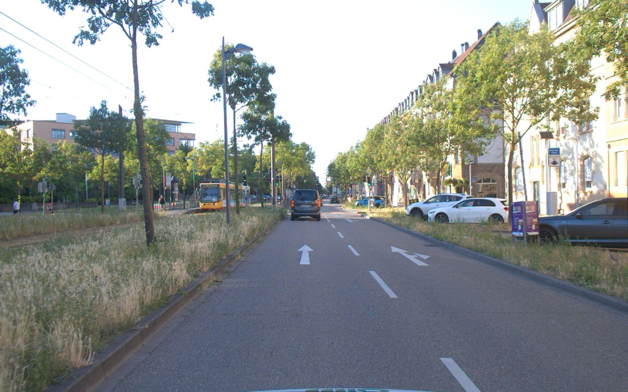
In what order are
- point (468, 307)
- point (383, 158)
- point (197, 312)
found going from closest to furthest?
point (197, 312), point (468, 307), point (383, 158)

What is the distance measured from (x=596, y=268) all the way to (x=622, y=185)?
2313cm

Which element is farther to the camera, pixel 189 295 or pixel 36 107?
pixel 36 107

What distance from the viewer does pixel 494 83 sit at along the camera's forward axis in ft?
68.4

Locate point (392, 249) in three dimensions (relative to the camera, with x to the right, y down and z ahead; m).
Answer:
(2.14, 1.58, 15.49)

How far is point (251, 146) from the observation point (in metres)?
36.8

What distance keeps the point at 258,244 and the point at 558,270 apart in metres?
9.28

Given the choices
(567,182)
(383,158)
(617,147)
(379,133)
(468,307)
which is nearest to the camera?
(468,307)

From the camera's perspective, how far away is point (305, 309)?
7.14 meters

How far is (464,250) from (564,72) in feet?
35.0

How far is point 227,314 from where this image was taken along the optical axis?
685 cm

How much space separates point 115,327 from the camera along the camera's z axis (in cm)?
542

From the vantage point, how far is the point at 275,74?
2341 cm

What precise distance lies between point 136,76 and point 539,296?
8401 millimetres

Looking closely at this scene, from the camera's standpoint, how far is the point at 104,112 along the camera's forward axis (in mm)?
36082

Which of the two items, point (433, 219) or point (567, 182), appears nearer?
point (433, 219)

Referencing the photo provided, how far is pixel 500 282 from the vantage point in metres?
9.53

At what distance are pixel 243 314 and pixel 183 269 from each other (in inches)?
76.0

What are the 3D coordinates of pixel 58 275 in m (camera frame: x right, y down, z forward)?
(-3.03, 0.92, 6.13)

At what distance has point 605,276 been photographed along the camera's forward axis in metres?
8.82

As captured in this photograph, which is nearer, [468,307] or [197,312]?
[197,312]

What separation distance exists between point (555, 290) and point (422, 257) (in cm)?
491

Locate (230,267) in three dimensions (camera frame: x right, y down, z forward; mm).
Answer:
(-1876, 1498, 11107)
